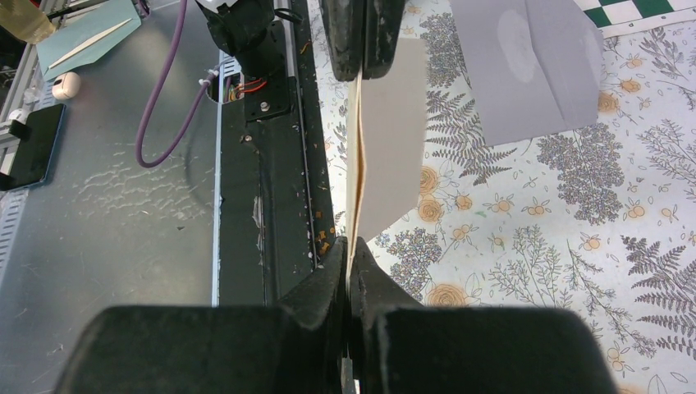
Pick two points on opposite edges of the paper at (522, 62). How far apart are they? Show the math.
Physical span ≈ 15.8 cm
Edges: (470, 74), (601, 46)
Span in the image = sqrt((601 - 470)^2 + (74 - 46)^2) = 134 px
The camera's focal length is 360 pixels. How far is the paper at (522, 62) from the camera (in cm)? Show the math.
Distance = focal length * physical span / span in the image = 360 * 15.8 / 134 = 42.4 cm
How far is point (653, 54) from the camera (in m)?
0.436
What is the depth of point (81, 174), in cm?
56.0
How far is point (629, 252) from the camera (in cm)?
35.4
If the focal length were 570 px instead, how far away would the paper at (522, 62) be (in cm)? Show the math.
Distance = focal length * physical span / span in the image = 570 * 15.8 / 134 = 67.2 cm
